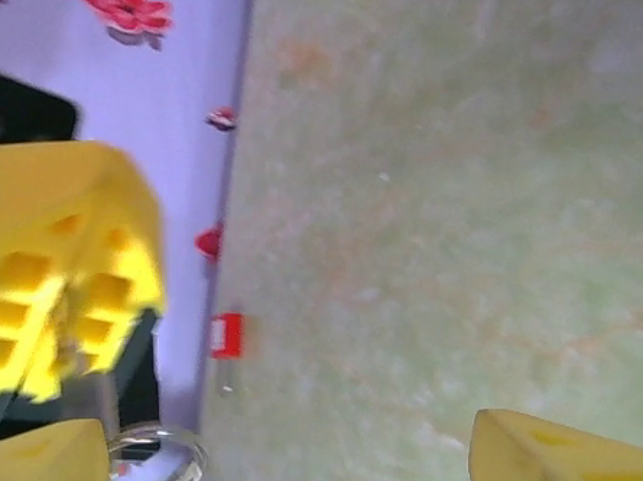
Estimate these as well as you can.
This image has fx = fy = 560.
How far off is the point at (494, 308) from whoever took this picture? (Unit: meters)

~0.32 m

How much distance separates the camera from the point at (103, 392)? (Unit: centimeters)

~14 cm

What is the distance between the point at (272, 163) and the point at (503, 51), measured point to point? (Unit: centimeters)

~30 cm

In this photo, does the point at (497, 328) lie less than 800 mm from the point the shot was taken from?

yes

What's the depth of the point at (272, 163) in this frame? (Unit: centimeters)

~59 cm

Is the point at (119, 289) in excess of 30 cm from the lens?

no

